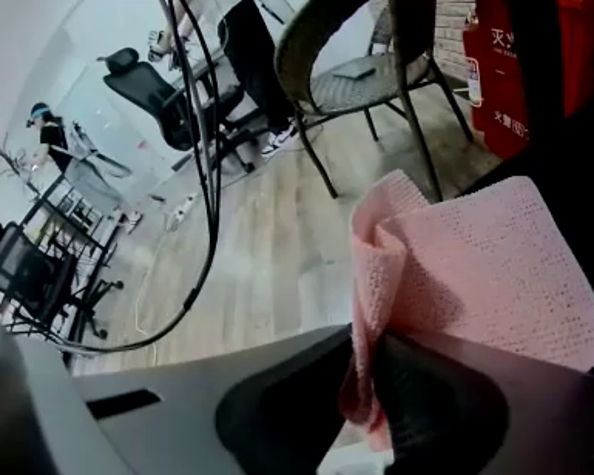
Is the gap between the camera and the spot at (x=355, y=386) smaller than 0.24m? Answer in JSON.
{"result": true}
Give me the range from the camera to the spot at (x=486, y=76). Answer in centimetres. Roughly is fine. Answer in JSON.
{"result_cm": 45}
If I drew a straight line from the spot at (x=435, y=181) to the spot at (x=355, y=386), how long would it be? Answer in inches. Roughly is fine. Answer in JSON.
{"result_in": 24}
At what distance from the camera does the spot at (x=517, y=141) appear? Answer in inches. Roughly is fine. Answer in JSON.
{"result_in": 18}
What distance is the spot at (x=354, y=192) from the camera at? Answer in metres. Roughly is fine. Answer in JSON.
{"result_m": 0.95}
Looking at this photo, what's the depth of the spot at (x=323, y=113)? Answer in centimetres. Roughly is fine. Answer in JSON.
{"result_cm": 57}
